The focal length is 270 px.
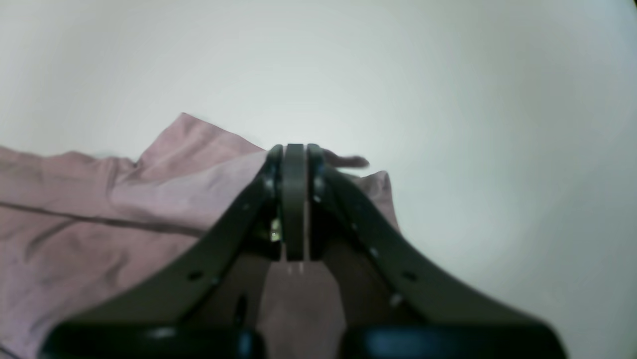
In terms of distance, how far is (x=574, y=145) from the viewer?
231mm

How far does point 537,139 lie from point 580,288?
0.400ft

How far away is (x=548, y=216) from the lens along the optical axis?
0.716ft

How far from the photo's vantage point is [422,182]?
0.217 meters

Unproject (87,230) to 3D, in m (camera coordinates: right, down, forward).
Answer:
(-0.165, 0.036, 0.193)

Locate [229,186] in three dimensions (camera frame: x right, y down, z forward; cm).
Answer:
(-6.2, 0.5, 18.8)

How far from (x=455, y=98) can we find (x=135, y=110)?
26.6 cm

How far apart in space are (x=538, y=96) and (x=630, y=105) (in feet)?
0.294

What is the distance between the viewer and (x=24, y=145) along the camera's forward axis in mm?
211

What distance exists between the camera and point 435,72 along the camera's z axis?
237 millimetres

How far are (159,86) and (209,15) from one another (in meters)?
0.077

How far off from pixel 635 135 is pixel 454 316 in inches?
12.91

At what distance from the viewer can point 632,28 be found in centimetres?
25.8

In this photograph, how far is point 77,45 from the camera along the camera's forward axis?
229 mm

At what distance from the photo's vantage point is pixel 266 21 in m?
0.238

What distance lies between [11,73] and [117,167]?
0.141 metres

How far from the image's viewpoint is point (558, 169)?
22.6 centimetres

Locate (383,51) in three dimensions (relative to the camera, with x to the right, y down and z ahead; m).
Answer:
(0.057, -0.112, 0.237)
